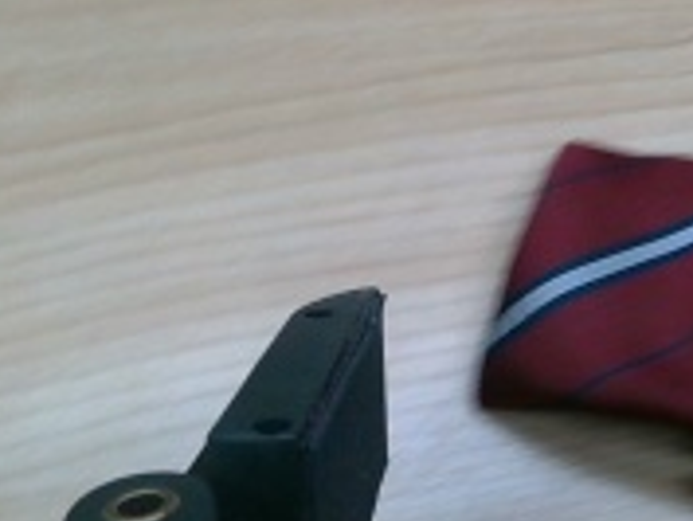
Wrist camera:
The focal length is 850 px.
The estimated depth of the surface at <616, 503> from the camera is 12.3 cm.
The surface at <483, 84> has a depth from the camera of 18.2 cm.
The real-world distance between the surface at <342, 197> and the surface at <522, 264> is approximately 4.1 cm.
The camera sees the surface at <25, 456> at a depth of 14.2 cm.
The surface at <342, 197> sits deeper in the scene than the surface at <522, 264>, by 2.5 cm.
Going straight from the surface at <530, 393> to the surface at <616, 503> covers 2.1 cm.
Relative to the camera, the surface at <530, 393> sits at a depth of 13.0 cm.
